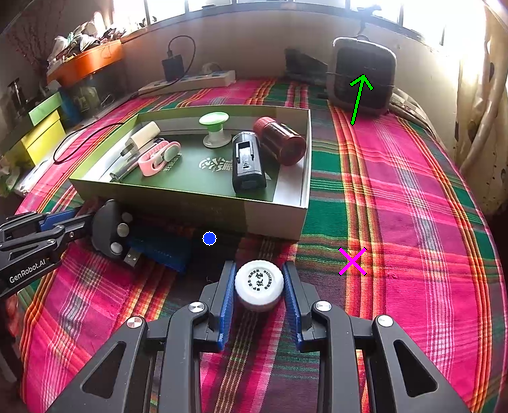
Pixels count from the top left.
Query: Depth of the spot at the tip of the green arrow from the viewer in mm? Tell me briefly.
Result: About 255 mm.
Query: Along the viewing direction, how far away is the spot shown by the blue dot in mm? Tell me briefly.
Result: Around 149 mm.
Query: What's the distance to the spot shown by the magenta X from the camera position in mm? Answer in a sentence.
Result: I'd say 130 mm.
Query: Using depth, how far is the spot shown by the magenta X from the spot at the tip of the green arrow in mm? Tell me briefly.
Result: Approximately 301 mm.
